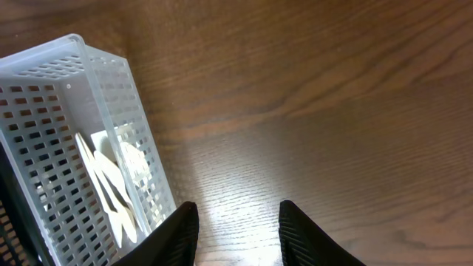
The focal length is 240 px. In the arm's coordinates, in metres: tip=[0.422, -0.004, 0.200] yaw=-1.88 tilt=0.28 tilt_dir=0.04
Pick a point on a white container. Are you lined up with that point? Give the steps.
White container: at (69, 93)
Spot straight below the gripper: (251, 132)
Error right in the picture ≈ -0.242 m
Error up in the picture ≈ 0.048 m
Picture right, in the arm's axes = (cos(yaw), sin(yaw)) = (cos(-1.88), sin(-1.88)) = (-0.304, -0.953)
Picture up, in the arm's axes = (-sin(yaw), cos(yaw)) = (0.953, -0.304)
Move = error right · picture right + error up · picture up = -0.242 · (-0.304, -0.953) + 0.048 · (0.953, -0.304) = (0.119, 0.216) m
New position = tip + move = (0.422, -0.004) + (0.119, 0.216) = (0.541, 0.212) m
Distance to move = √(0.119² + 0.216²) = 0.247 m
Lined up (within 0.02 m)? 0.247 ≥ 0.02, so no
